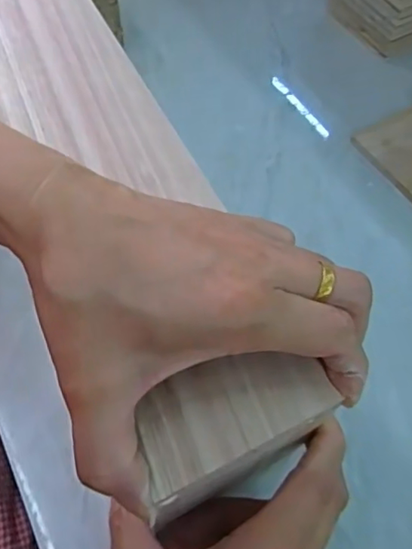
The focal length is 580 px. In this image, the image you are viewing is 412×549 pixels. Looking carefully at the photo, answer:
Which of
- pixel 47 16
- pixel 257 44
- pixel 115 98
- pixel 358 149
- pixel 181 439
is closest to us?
pixel 181 439

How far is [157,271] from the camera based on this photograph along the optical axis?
0.695 feet

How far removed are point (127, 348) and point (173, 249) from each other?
0.039 metres

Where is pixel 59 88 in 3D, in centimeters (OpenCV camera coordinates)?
(-8.4, -10.6, 32.1)

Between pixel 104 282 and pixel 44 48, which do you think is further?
pixel 44 48

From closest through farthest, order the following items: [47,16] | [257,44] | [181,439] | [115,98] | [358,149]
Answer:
[181,439]
[115,98]
[47,16]
[358,149]
[257,44]

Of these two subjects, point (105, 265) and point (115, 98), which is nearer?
point (105, 265)

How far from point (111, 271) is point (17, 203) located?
0.139 ft

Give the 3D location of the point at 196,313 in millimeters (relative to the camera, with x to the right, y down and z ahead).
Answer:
(-3, 14, 209)

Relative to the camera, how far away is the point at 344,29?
1.791ft

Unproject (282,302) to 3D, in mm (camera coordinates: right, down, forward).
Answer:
(29, 10, 219)

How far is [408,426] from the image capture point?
364 millimetres

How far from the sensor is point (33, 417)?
13.64 inches

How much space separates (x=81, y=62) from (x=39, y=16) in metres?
0.052

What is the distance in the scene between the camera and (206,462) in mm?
231

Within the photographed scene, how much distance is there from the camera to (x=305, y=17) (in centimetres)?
55.0

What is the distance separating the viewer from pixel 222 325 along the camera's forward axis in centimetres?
20.9

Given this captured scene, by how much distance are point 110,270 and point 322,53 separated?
16.06 inches

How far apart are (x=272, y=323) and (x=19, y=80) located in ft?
0.701

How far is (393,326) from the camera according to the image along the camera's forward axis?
39.4 centimetres

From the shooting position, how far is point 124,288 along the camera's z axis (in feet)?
0.688

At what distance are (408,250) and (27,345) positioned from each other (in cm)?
27.4

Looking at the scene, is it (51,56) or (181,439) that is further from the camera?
(51,56)
